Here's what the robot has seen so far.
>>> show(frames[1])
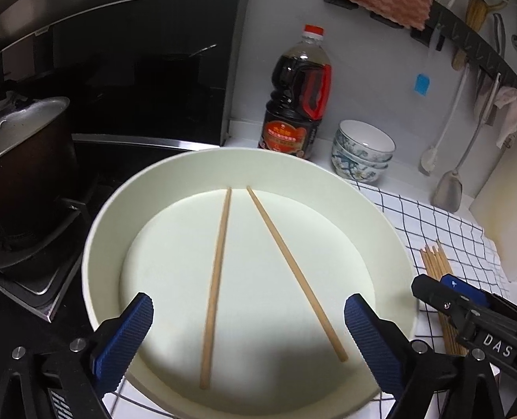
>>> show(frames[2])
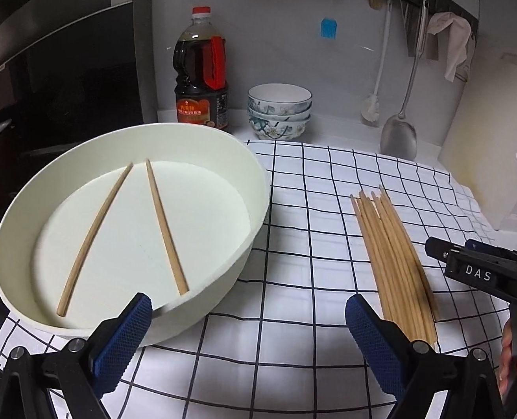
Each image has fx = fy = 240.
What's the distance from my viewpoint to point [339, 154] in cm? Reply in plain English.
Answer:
Estimated at 39.8 centimeters.
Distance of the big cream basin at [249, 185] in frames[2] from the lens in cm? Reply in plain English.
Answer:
Its depth is about 24.7 centimeters.
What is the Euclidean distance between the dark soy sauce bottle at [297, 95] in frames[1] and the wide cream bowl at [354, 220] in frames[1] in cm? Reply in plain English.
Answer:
About 21.6 centimeters, straight-line.
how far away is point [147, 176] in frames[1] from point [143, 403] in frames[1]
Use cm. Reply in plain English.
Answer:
approx 21.1 centimeters
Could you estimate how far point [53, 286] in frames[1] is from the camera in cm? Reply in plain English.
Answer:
17.9 centimeters.
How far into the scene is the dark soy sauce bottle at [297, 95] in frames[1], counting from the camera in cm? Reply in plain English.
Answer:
Around 35.1 centimeters.
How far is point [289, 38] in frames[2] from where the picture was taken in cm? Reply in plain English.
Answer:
38.9 centimeters from the camera.
